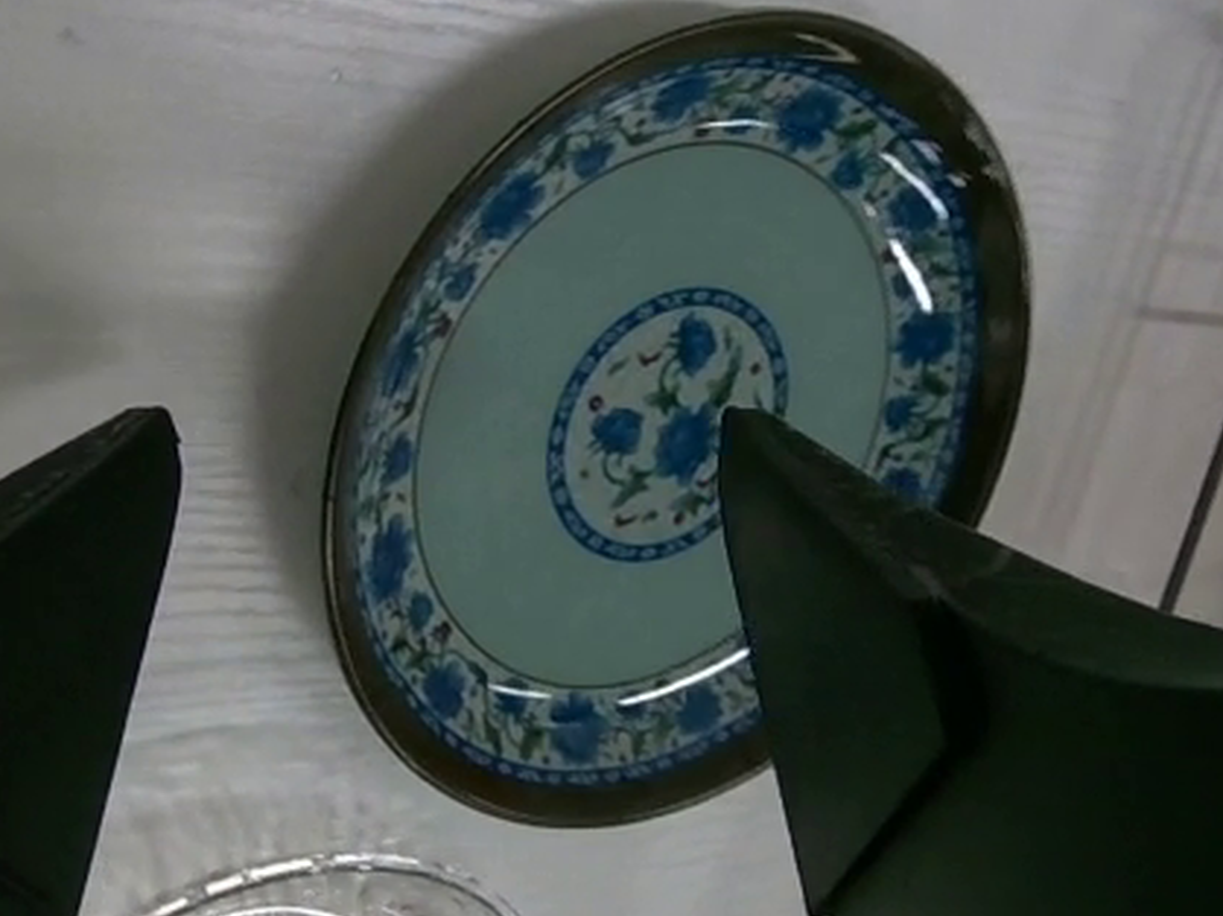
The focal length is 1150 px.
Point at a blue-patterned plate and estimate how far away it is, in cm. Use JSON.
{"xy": [757, 217], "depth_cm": 20.3}
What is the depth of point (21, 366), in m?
0.154
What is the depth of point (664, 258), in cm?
19.6
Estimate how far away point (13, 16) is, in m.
0.141
